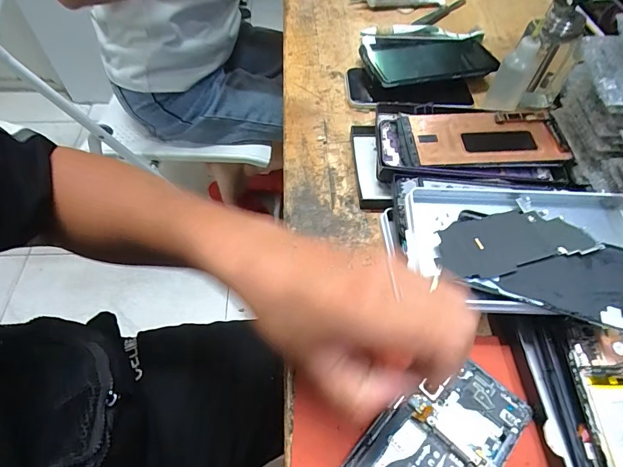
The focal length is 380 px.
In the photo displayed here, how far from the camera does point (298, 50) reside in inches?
19.15

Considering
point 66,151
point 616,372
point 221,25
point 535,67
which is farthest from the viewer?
point 221,25

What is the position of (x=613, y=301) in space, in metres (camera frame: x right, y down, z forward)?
(0.202, 0.045, 0.257)

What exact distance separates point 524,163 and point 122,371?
1.375 feet

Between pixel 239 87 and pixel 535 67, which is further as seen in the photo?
pixel 239 87

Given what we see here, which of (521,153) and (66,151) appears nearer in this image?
(66,151)

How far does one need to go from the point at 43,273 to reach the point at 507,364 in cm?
116.5

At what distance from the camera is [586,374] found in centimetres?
25.6

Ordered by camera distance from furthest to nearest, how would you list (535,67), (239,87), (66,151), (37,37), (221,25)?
1. (37,37)
2. (239,87)
3. (221,25)
4. (535,67)
5. (66,151)

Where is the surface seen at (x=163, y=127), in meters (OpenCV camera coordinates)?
(-0.287, -0.206, 0.746)

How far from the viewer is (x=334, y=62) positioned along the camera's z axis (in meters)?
0.482

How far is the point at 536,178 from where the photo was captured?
35.4 cm

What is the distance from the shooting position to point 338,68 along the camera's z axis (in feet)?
1.562

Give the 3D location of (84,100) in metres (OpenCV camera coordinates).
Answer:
(-0.624, -0.366, 1.056)

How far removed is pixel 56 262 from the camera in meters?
1.047

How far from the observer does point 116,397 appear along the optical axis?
32.6 cm

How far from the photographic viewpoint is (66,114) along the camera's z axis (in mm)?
654

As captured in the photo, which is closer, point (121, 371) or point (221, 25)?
point (121, 371)

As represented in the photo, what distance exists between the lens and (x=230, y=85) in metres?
0.735

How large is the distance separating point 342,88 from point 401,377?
358mm

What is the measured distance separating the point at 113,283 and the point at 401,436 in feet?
3.298

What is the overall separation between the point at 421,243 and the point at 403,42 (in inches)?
12.41

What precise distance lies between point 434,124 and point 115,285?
3.182ft
